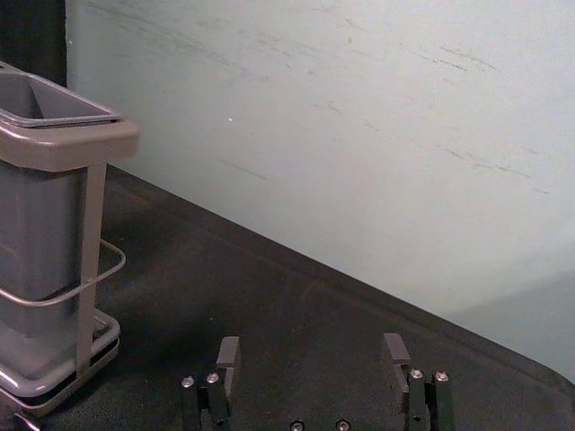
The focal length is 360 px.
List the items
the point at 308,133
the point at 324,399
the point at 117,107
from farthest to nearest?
the point at 117,107
the point at 308,133
the point at 324,399

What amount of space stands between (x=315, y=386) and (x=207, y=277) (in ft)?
0.464

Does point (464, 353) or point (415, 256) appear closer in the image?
point (464, 353)

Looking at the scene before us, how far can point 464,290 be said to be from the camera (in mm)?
689

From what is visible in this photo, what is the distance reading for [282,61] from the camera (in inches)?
25.58

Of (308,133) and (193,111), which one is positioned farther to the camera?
(193,111)

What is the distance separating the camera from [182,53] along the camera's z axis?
70.2 centimetres

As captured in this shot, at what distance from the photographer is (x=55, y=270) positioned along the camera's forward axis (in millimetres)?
174

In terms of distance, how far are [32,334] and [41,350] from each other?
1.30 inches

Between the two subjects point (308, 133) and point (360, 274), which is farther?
point (360, 274)

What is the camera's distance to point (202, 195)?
806mm

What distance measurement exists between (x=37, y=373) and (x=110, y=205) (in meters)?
0.228

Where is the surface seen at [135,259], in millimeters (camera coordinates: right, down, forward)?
(-145, 42, 336)

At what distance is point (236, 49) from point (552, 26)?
0.508 m

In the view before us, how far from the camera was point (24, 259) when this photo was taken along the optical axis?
0.161 m

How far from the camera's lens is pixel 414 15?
0.561m

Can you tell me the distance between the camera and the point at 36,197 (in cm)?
14.8

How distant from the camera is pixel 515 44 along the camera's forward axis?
1.750ft

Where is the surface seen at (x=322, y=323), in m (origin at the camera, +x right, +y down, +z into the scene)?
(0.034, 0.102, 0.335)

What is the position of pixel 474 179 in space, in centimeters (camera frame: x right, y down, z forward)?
(32.8, -6.5, 61.4)

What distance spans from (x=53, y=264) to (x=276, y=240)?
2.048 ft

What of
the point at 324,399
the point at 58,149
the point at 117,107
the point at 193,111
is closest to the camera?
the point at 58,149

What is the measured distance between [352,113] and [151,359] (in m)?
0.531
